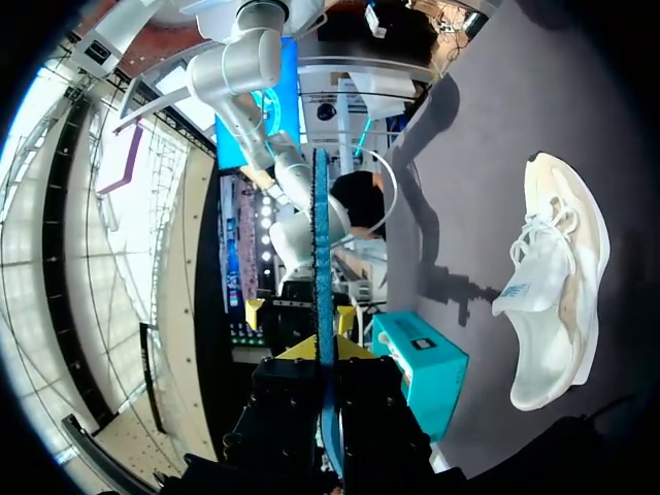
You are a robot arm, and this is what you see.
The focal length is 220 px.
| depth at the point at 489,377 | 0.278 meters |
| spatial distance the point at 421,420 to the point at 489,377 | 0.194 meters |
| distance camera to the point at 190,371 | 4.430 meters |
| the point at 435,215 or the point at 173,168 nearer camera | The point at 435,215 |
| the point at 469,322 or the point at 237,93 nearer camera | The point at 237,93 |
